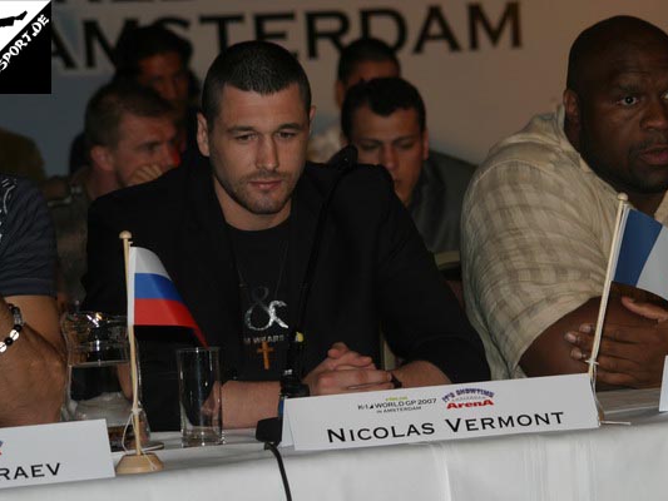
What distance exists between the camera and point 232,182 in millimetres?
5244

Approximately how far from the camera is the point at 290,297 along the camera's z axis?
5.30 m

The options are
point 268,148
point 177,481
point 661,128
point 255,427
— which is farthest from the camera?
point 661,128

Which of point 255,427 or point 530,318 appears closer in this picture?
point 255,427

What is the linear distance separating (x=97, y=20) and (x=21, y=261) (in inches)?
238

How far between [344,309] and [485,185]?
928mm

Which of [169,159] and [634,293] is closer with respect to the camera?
[634,293]

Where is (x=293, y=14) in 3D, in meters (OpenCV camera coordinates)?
(-0.18, -1.08, 10.80)

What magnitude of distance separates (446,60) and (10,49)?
2001 mm

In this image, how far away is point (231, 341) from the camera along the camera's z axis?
205 inches

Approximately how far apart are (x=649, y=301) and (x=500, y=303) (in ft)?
3.66

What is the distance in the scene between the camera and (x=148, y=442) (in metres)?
3.85

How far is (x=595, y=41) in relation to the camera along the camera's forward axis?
20.6 ft

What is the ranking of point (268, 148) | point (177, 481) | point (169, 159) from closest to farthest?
point (177, 481) < point (268, 148) < point (169, 159)

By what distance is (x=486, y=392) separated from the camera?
3660 mm

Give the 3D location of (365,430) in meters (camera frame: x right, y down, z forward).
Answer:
(0.05, 0.27, 3.53)

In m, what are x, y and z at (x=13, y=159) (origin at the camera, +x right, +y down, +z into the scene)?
(-1.44, -0.41, 10.59)

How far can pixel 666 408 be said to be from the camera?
398 cm

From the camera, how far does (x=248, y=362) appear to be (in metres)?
5.22

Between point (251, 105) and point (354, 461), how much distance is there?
191 cm

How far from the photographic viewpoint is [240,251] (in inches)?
216

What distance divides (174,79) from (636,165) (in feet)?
16.1

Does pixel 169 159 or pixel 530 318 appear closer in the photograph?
pixel 530 318
